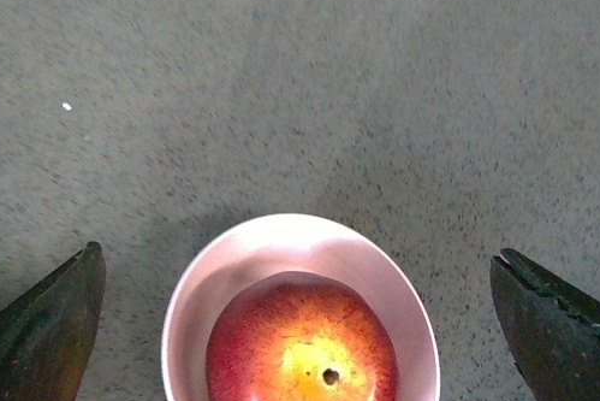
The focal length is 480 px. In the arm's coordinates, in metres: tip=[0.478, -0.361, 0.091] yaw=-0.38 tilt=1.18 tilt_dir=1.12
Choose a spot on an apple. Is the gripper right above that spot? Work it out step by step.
Apple: at (302, 363)
Going straight down, the gripper lands at: (223, 374)
Offset right in the picture ~ 0.026 m
Offset up in the picture ~ 0.002 m
Picture right, in the arm's axes = (cos(yaw), sin(yaw)) = (cos(-0.38), sin(-0.38)) = (0.929, -0.371)
Picture up, in the arm's axes = (-sin(yaw), cos(yaw)) = (0.371, 0.929)
Move = offset right * picture right + offset up * picture up = 0.026 * (0.929, -0.371) + 0.002 * (0.371, 0.929) = (0.025, -0.008) m
Goal = tip + move = (0.478, -0.361) + (0.025, -0.008) = (0.503, -0.369) m
Length of the move = sqrt(0.025**2 + (-0.008)**2) = 0.026 m
Lined up (within 0.02 m)? 0.026 >= 0.02, so no
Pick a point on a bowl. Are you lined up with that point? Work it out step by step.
Bowl: at (265, 246)
Going straight down, the gripper lands at: (223, 374)
Offset right in the picture ~ 0.020 m
Offset up in the picture ~ 0.062 m
Picture right, in the arm's axes = (cos(yaw), sin(yaw)) = (cos(-0.38), sin(-0.38)) = (0.929, -0.371)
Picture up, in the arm's axes = (-sin(yaw), cos(yaw)) = (0.371, 0.929)
Move = offset right * picture right + offset up * picture up = 0.020 * (0.929, -0.371) + 0.062 * (0.371, 0.929) = (0.042, 0.050) m
Goal = tip + move = (0.478, -0.361) + (0.042, 0.050) = (0.520, -0.311) m
Length of the move = sqrt(0.042**2 + 0.050**2) = 0.065 m
Lined up (within 0.02 m)? 0.065 >= 0.02, so no
